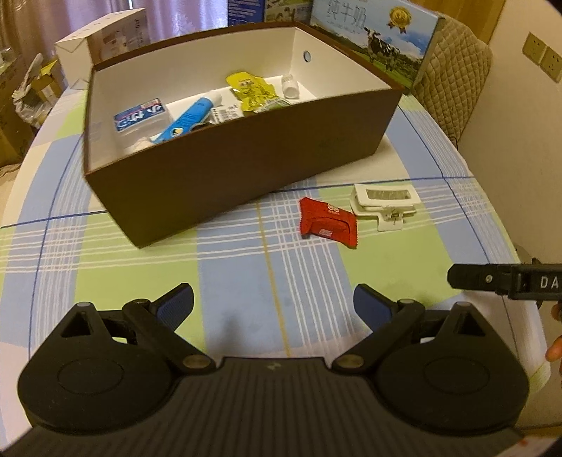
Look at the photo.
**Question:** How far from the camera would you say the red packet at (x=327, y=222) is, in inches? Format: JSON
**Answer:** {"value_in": 10}

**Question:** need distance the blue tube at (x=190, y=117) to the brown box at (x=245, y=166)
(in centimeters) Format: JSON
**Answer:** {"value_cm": 16}

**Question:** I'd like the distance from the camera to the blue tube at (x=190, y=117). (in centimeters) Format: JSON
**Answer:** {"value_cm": 32}

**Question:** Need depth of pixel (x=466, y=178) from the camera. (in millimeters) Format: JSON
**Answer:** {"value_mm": 355}

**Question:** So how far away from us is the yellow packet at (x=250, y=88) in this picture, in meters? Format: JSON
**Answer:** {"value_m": 0.36}

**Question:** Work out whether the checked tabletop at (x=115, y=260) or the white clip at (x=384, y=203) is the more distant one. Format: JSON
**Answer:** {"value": "white clip"}

